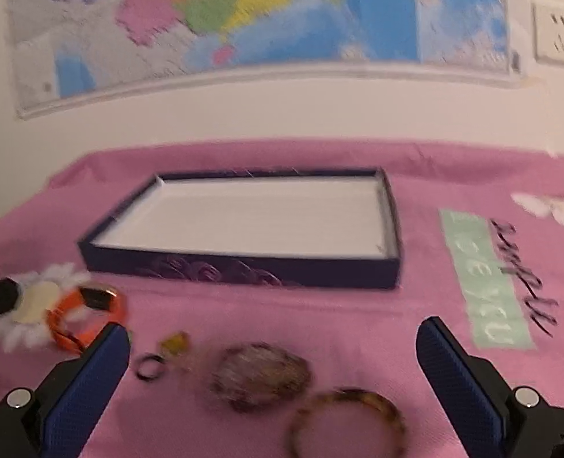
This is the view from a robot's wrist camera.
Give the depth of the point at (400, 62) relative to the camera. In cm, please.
42.4 centimetres.
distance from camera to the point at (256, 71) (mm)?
474 millimetres.
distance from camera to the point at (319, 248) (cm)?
32.9 centimetres.
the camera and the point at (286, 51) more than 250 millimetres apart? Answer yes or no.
Yes.
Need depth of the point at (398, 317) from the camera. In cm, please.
24.0 centimetres.
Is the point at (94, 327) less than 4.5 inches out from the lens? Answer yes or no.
No.
